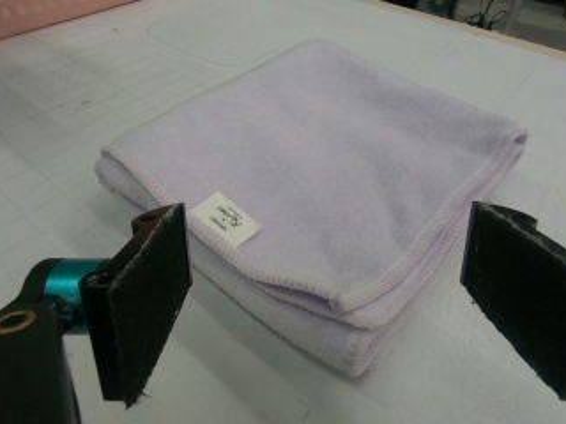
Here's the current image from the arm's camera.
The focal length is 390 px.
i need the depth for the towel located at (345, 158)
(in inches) I'd say 8.4 in.
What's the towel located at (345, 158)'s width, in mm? 160 mm
